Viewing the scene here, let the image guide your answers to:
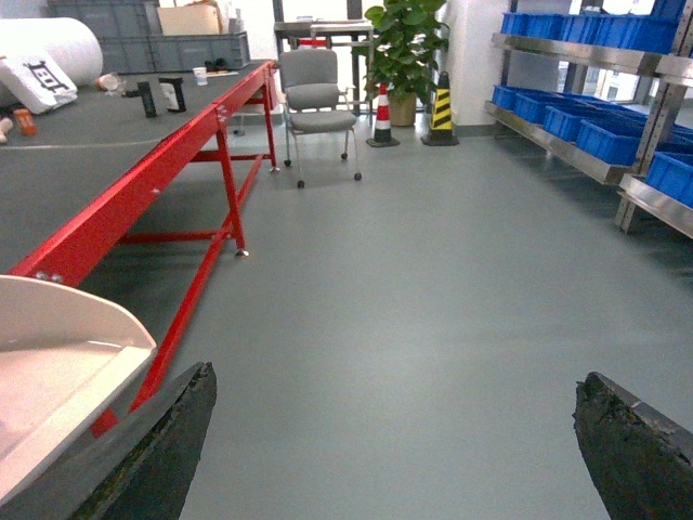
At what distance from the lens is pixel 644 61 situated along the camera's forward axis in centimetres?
207.7

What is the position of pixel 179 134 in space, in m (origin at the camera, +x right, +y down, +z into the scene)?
(-0.603, -0.457, 1.469)

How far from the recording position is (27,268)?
74.2 centimetres

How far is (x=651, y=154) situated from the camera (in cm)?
224.8

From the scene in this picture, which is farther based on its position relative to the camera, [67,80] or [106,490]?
[67,80]

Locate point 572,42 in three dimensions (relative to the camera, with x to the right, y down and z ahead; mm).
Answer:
(1341, -1402, 2666)

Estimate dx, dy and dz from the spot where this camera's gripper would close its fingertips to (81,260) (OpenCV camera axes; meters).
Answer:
(-0.563, -0.039, 0.766)

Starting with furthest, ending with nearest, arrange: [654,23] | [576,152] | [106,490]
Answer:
1. [576,152]
2. [654,23]
3. [106,490]

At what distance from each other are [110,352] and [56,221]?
0.77m

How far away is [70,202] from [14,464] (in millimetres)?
919

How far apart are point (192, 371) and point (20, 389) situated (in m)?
0.27

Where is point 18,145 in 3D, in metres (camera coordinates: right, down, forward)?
(-1.083, -0.395, 1.377)

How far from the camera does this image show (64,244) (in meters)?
0.82

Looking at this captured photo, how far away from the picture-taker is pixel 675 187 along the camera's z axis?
6.342ft

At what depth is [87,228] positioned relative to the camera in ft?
2.93

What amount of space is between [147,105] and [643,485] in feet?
6.27

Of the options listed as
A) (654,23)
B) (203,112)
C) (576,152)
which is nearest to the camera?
(203,112)

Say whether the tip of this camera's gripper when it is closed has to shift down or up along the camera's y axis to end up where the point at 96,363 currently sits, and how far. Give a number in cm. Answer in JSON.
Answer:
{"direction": "down", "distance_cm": 4.3}

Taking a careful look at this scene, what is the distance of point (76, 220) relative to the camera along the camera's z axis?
0.89 metres

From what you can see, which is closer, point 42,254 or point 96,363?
point 96,363

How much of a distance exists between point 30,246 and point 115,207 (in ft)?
0.71

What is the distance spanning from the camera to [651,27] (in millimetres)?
2121

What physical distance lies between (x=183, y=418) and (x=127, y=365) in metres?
0.24

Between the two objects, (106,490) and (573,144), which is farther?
(573,144)

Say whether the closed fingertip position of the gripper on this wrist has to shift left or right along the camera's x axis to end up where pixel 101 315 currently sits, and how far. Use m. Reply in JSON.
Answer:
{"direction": "left", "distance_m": 0.190}

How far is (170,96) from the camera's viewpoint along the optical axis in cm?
169.8

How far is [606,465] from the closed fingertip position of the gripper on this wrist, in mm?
47
